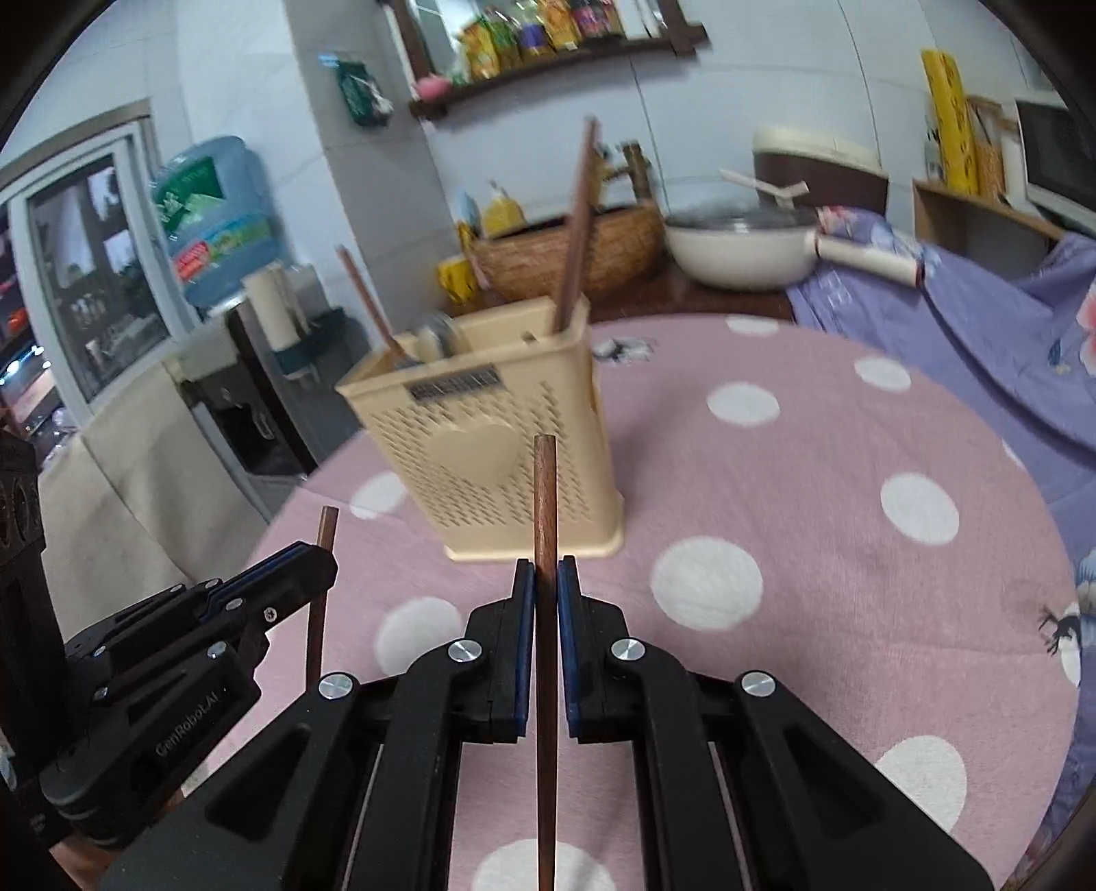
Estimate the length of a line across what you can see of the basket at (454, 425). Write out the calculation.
Physical size ≈ 16.9 cm
Opposite edges: (457, 318), (499, 559)
Apparent size = √((499 − 457)² + (559 − 318)²) = 245 px
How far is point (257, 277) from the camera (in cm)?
59.3
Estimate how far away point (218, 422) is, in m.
0.828
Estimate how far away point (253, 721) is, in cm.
21.5
